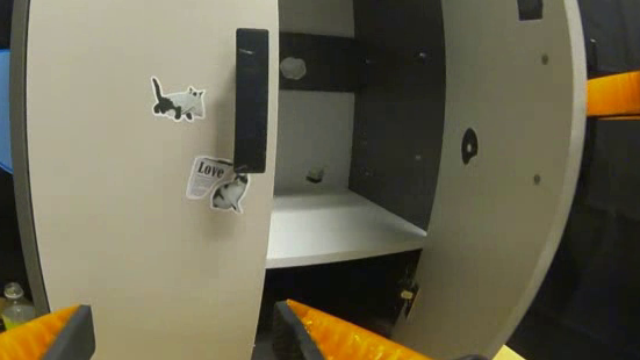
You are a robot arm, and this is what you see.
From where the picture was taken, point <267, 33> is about 30 cm away.
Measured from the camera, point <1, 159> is 52 cm away.
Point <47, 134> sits 27 cm from the camera.
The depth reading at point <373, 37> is 60 cm.
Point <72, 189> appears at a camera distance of 30 cm.
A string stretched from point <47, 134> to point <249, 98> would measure 20 cm.
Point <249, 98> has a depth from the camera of 31 cm.
